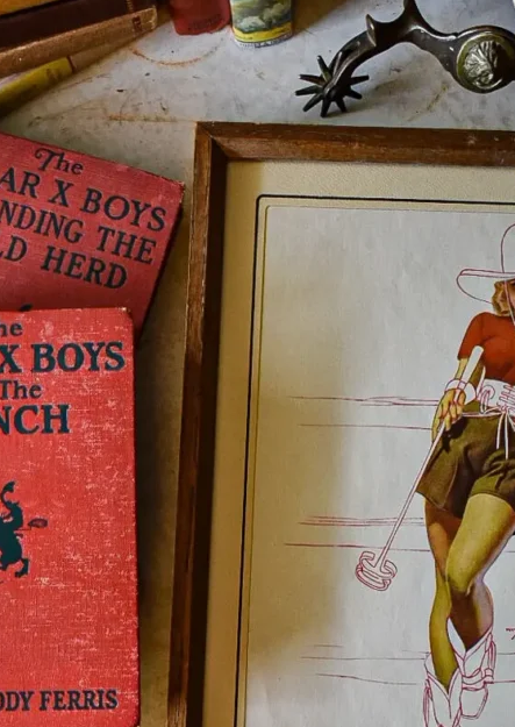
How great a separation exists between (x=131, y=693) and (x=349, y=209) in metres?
0.35

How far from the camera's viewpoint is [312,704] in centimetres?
69

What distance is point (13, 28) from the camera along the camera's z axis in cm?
75

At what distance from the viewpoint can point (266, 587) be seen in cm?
70

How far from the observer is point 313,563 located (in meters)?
0.70

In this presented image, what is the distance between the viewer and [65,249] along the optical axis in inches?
28.6

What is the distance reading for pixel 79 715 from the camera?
0.63 m

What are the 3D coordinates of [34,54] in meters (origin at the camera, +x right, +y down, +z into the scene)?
(-0.16, -0.23, 0.76)

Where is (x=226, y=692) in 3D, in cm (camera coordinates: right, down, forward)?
(-2, 22, 69)

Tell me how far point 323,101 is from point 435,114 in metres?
0.09

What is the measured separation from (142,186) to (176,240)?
0.05 m

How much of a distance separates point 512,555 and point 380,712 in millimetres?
135

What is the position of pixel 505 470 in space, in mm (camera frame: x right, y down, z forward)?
(167, 72, 703)

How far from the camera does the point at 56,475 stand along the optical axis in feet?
2.14

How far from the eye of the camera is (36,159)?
0.74 metres

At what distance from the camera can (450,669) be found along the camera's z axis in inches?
27.0

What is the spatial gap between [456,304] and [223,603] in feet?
0.85

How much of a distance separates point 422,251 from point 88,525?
293mm
